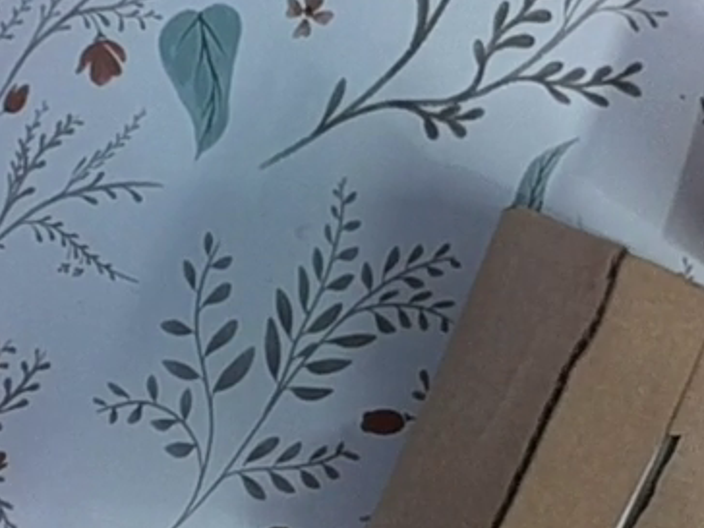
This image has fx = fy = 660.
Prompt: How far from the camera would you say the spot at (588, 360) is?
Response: About 13.6 centimeters from the camera.

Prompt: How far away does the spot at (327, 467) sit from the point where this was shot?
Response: Its depth is about 14.7 centimeters.

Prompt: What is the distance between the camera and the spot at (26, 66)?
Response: 14.2 centimeters.

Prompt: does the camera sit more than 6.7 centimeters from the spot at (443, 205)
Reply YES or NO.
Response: YES

